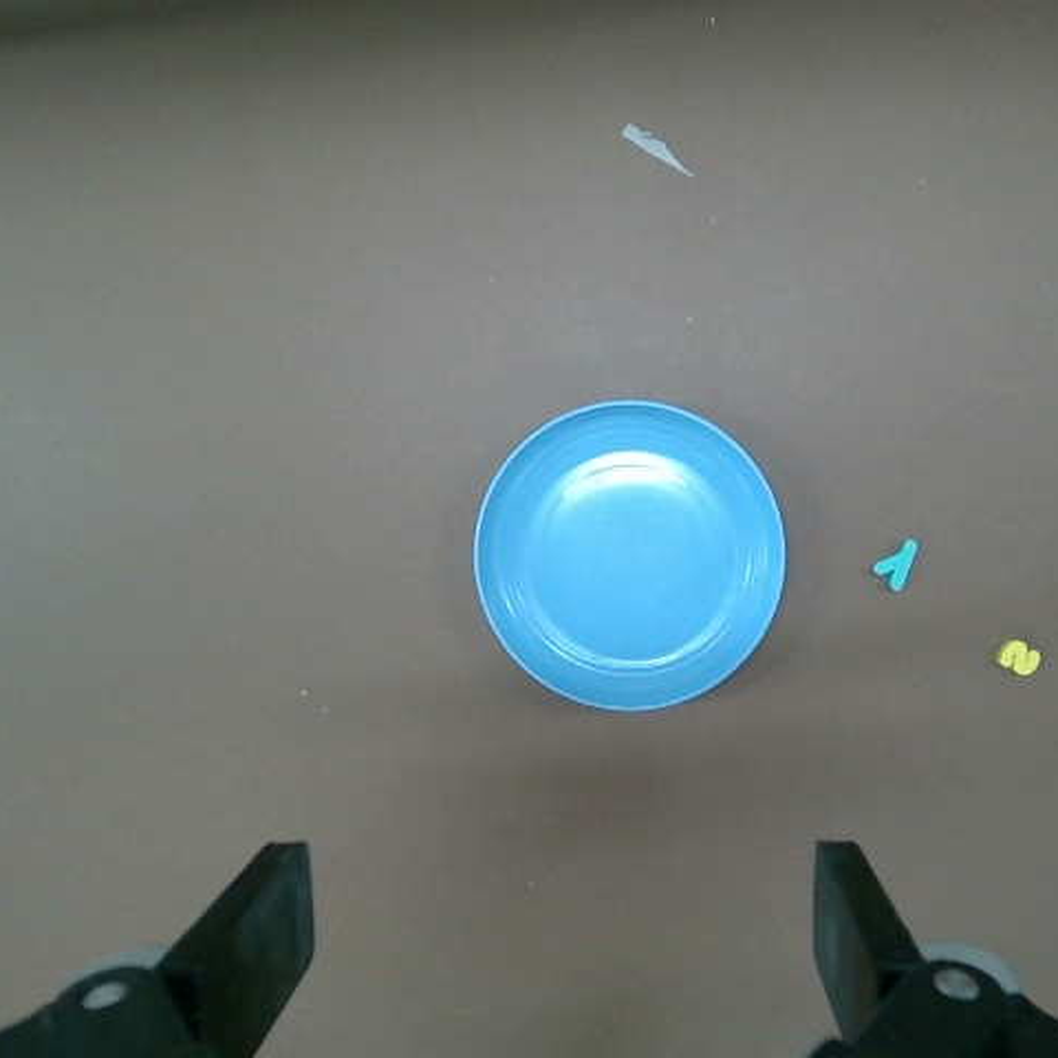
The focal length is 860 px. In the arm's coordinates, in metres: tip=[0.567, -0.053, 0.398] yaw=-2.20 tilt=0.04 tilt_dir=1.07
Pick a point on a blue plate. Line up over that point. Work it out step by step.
Blue plate: pixel (631, 554)
Spot straight below the gripper: (629, 576)
Gap right in the image ≈ 0.001 m
Gap up in the image ≈ 0.016 m
Image right, in the arm's axes = (cos(yaw), sin(yaw)) = (cos(-2.20), sin(-2.20)) = (-0.589, -0.808)
Image up, in the arm's axes = (-sin(yaw), cos(yaw)) = (0.808, -0.589)
Move = gap right · image right + gap up · image up = 0.001 · (-0.589, -0.808) + 0.016 · (0.808, -0.589) = (0.012, -0.010) m
Goal = tip + move = (0.567, -0.053) + (0.012, -0.010) = (0.579, -0.063) m
Length of the move = √(0.012² + (-0.010)²) = 0.016 m
Lined up already (within 0.02 m)? 0.016 < 0.02, so yes
